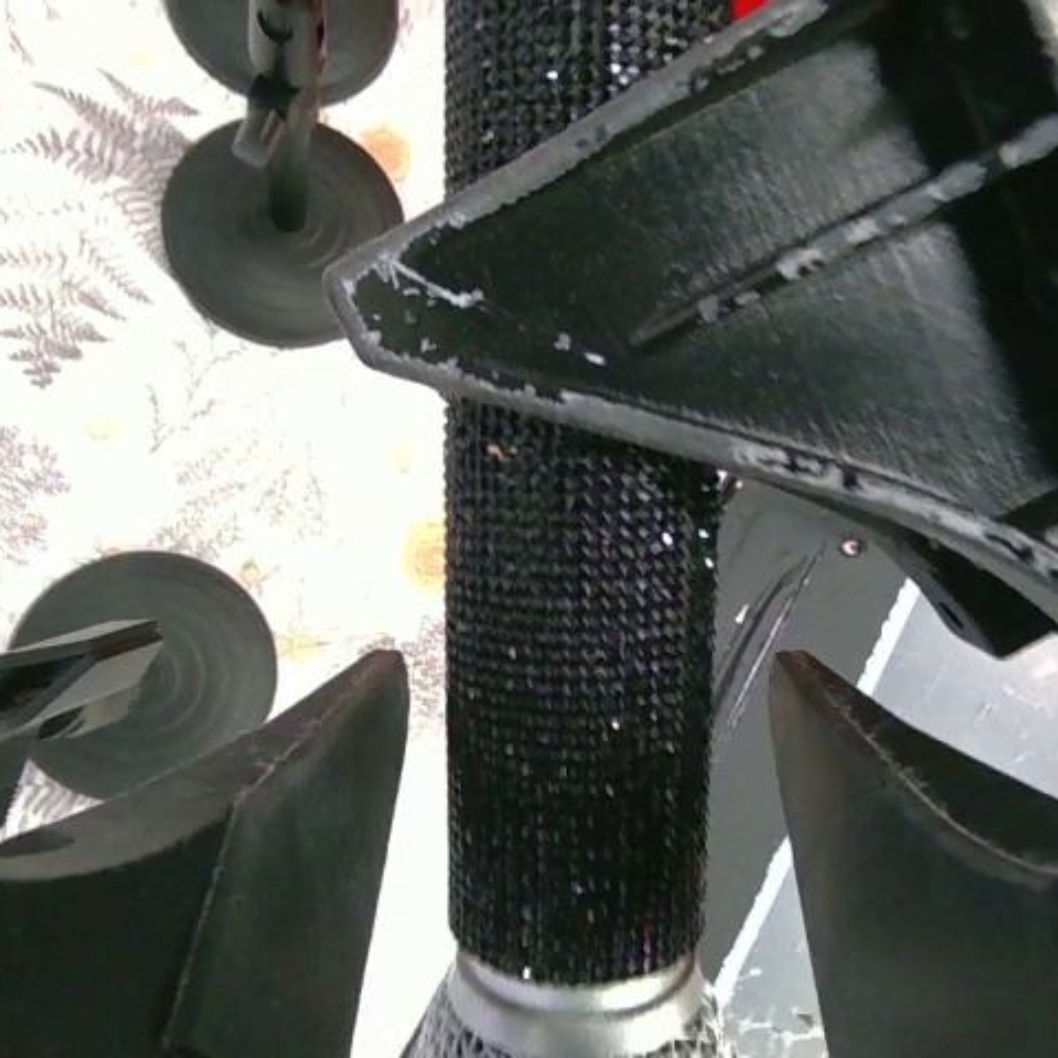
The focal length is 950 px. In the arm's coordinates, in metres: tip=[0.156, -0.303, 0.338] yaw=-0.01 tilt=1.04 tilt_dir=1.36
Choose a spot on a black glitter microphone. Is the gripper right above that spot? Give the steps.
Black glitter microphone: at (574, 596)
Going straight down, the gripper lands at: (594, 658)
Error right in the picture: about -0.012 m
Error up in the picture: about 0.007 m
Picture right, in the arm's axes = (cos(yaw), sin(yaw)) = (cos(-0.01), sin(-0.01)) = (1.000, -0.010)
Picture up, in the arm's axes = (-sin(yaw), cos(yaw)) = (0.010, 1.000)
Move = error right * picture right + error up * picture up = -0.012 * (1.000, -0.010) + 0.007 * (0.010, 1.000) = (-0.012, 0.007) m
Target = tip + move = (0.156, -0.303) + (-0.012, 0.007) = (0.144, -0.296) m
Distance to move = sqrt((-0.012)^2 + 0.007^2) = 0.014 m
Lined up (within 0.02 m)? 0.014 < 0.02, so yes
